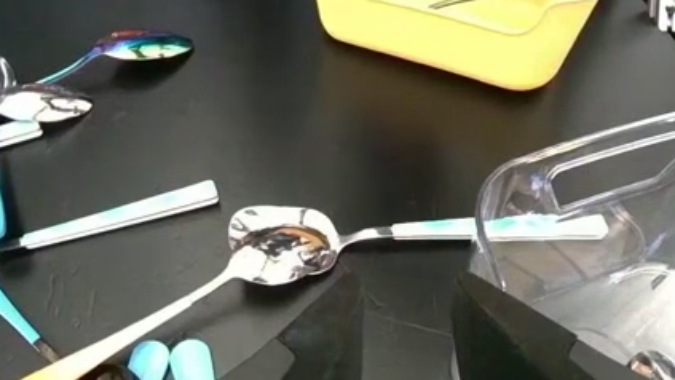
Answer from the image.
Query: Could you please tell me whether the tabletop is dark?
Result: Yes, it is dark.
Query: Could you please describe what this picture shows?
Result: Several spoons and other utensils lie on a dark surface between a yellow container and a clear plastic one, with black gripper fingers at the bottom edge.
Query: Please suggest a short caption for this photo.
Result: Assorted cutlery on a dark table
Query: Give the depth of the orange-handled spoon at pixel (134, 332) relative to the camera.
Result: 23.0 centimeters.
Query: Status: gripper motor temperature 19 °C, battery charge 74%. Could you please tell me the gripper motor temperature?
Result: The gripper motor temperature is 19 °C.
